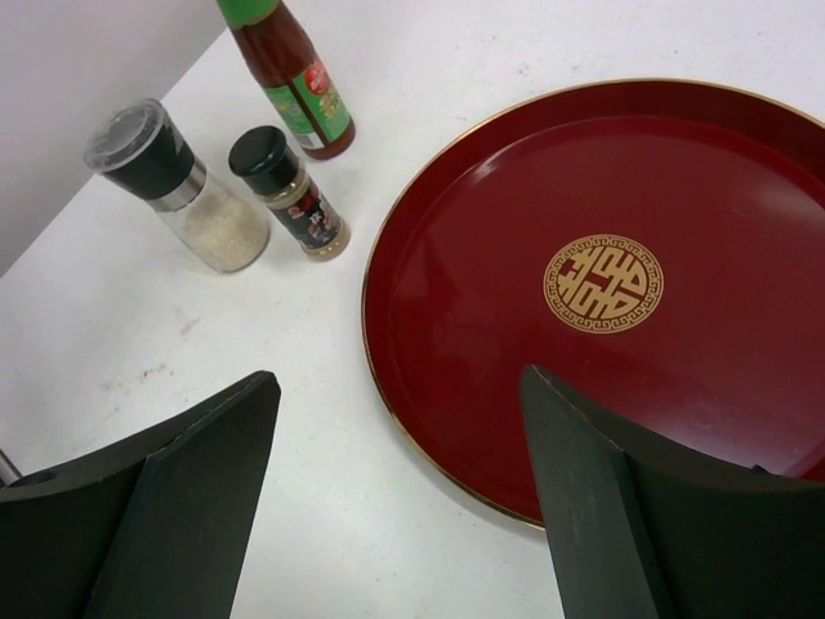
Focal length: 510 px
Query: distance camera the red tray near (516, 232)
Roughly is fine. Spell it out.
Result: thirty-five centimetres
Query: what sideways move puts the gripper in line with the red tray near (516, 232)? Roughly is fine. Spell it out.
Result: eight centimetres to the right
